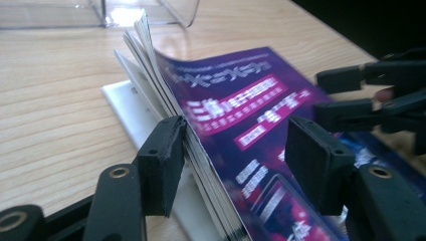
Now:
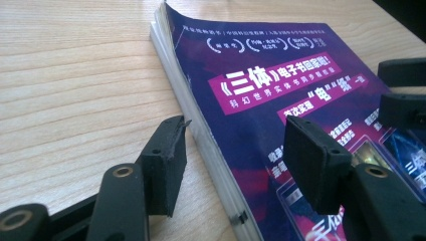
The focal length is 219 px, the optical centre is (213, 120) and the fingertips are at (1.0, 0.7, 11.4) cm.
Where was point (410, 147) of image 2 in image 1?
[354, 148]
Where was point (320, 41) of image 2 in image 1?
[265, 64]
